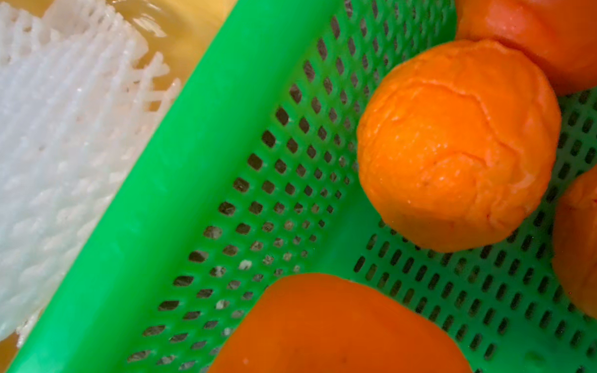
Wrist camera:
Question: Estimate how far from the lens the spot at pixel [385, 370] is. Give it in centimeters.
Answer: 6.6 cm.

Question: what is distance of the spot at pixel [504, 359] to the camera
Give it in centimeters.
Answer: 13.1 cm.

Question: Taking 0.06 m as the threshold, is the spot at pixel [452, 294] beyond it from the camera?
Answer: Yes.

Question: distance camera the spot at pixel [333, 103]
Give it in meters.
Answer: 0.116 m.

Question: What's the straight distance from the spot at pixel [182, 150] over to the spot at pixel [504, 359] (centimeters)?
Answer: 14.7 cm.

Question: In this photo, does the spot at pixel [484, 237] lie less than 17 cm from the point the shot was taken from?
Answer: Yes.

